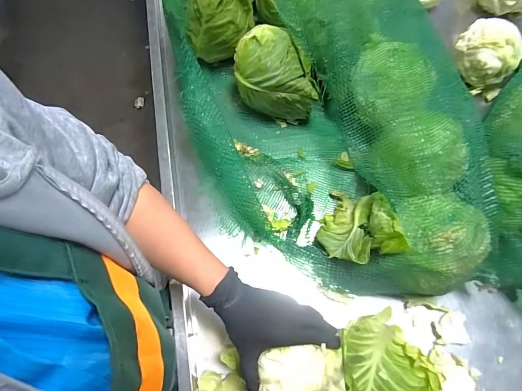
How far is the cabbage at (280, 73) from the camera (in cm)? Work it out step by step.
Opposite edges: (274, 25), (274, 119)
Physical size ≈ 18.1 cm
Size in pixels = 119 − 25 = 94 px
Focal length ≈ 330 px
Distance from the camera = focal length × physical size / size in pixels = 330 × 18.1 / 94 = 63.5 cm
